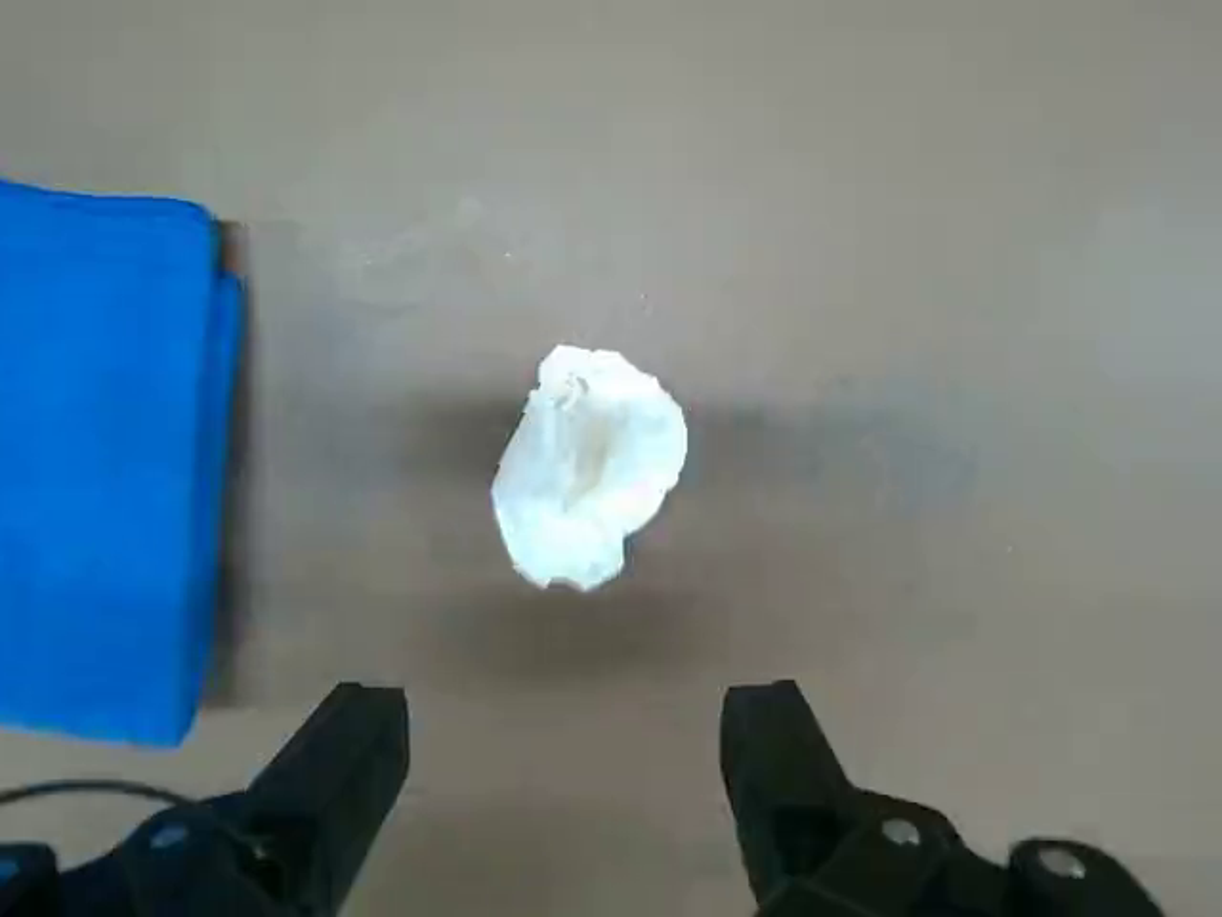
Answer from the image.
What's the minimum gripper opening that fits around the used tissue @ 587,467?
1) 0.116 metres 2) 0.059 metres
2)
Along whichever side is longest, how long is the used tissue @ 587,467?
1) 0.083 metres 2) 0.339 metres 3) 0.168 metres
1)
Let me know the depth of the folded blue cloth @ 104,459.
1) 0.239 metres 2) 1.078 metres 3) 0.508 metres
1)
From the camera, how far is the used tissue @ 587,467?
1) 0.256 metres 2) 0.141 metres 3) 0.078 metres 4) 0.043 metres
1)
